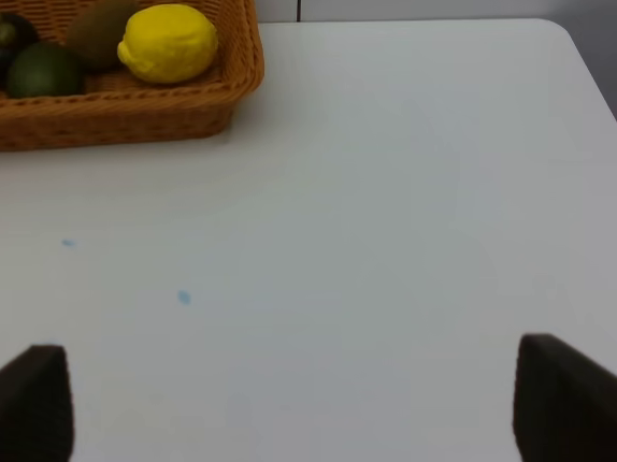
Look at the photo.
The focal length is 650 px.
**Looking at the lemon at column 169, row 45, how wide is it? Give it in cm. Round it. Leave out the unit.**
8

